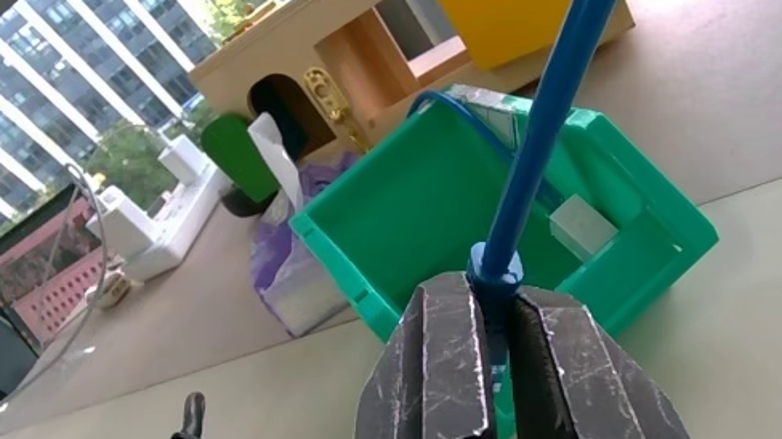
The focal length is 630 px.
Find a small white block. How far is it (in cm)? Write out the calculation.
Location: (582, 223)
Edge pixels: (564, 246), (597, 210)
Size in the image = sqrt((597 - 564)^2 + (246 - 210)^2) = 49 px
Actual size ≈ 2.2 cm
Distance = focal length * actual size / size in the image = 630 * 2.2 / 49 = 28.3 cm
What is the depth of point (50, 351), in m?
0.661
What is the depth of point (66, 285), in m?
0.846
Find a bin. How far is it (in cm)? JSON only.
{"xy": [404, 205], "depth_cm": 35.0}
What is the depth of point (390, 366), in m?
0.074
